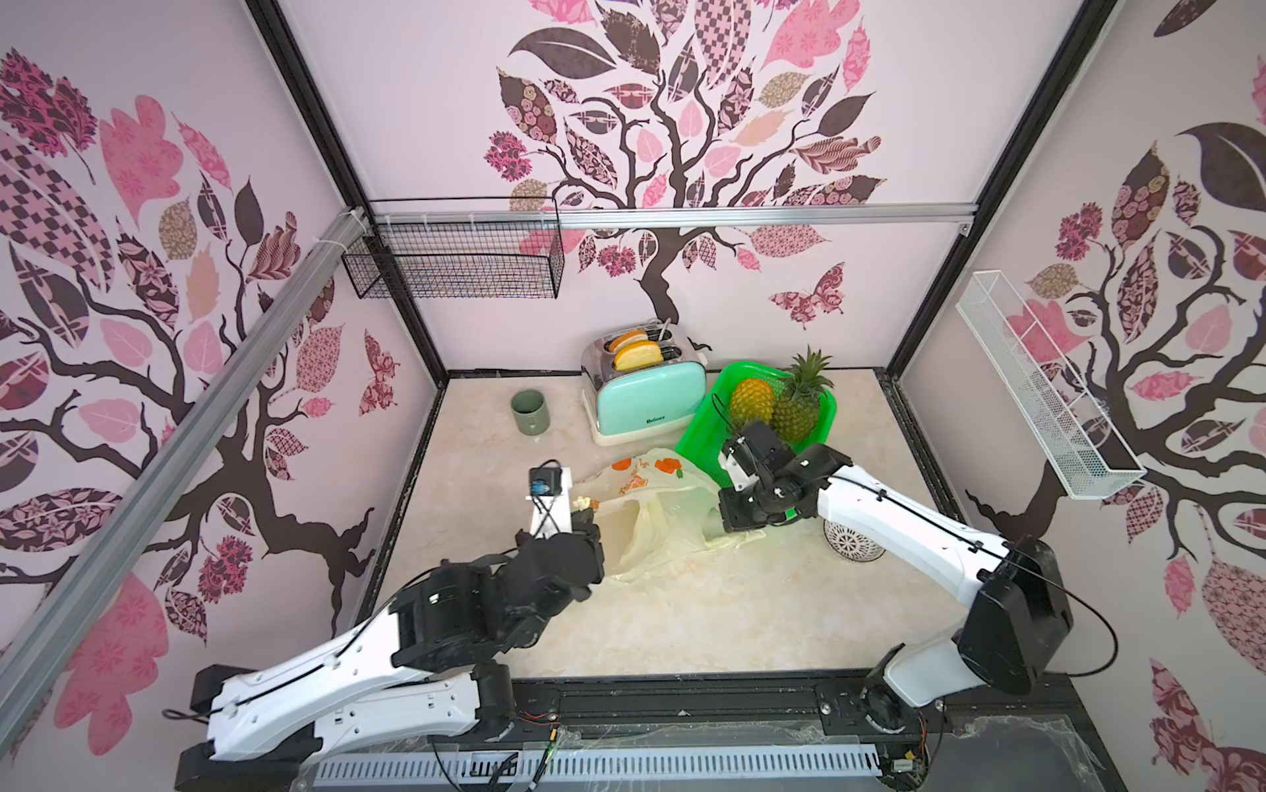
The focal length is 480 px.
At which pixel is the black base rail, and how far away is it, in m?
(634, 712), 0.763 m
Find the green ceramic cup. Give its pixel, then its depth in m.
(529, 407), 1.080 m
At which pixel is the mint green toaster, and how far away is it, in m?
(649, 404), 0.986 m
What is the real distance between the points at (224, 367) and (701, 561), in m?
0.799
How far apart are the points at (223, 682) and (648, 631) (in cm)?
57.2
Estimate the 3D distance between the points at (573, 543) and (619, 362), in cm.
58.1
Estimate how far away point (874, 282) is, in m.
1.106
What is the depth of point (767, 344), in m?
1.225
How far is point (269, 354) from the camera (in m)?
0.669
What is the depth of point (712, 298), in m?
1.121
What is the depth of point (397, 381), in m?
1.090
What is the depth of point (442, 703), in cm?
60.0
